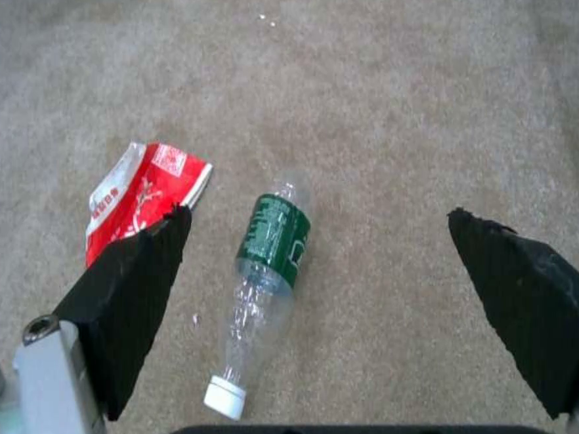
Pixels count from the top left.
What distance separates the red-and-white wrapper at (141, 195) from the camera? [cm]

37.8 cm

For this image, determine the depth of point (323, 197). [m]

0.378 m

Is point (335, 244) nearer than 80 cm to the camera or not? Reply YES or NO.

YES

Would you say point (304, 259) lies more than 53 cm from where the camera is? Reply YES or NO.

NO

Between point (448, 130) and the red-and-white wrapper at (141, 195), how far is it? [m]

0.383 m

